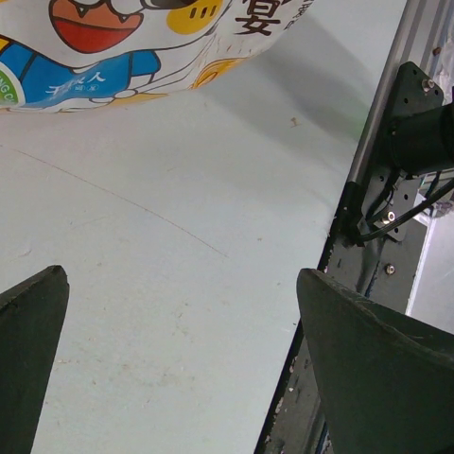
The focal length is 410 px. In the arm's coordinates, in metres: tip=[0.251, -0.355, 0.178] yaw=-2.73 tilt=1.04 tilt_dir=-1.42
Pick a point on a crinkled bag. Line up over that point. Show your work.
Crinkled bag: at (49, 56)
Where the gripper would land: (89, 273)
Offset right in the image ≈ -0.047 m
Offset up in the image ≈ 0.086 m
Image right, in the arm's axes = (cos(yaw), sin(yaw)) = (cos(-2.73), sin(-2.73)) = (-0.916, -0.400)
Image up, in the arm's axes = (-sin(yaw), cos(yaw)) = (0.400, -0.916)
Move = offset right × image right + offset up × image up = -0.047 × (-0.916, -0.400) + 0.086 × (0.400, -0.916) = (0.077, -0.060) m
Goal = tip + move = (0.251, -0.355) + (0.077, -0.060) = (0.328, -0.415) m
Distance to move = √(0.077² + (-0.060)²) = 0.098 m
Lined up before the move (within 0.02 m)? 0.098 ≥ 0.02, so no
